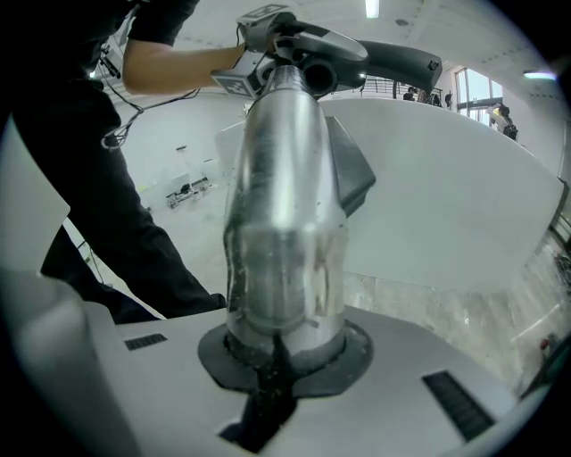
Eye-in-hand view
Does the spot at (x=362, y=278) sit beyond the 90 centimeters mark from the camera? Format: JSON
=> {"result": false}
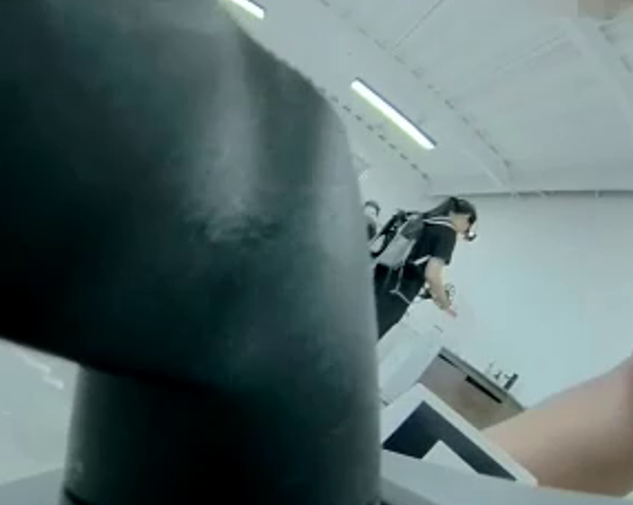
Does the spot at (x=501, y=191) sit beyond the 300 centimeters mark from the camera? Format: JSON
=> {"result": true}
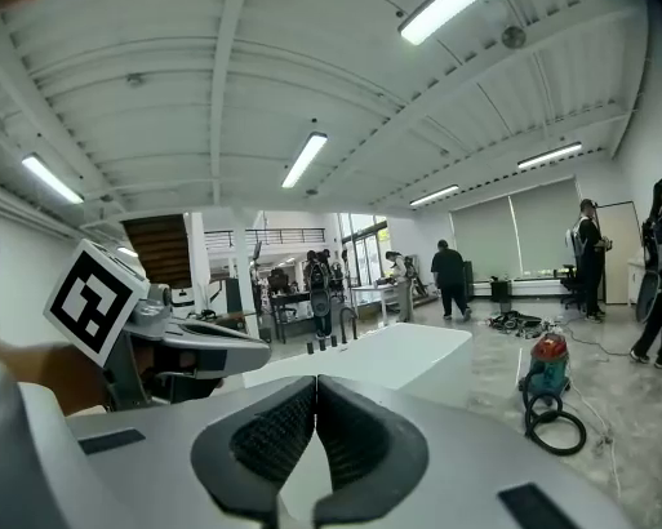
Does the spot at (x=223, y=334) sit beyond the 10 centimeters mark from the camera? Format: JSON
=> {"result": true}
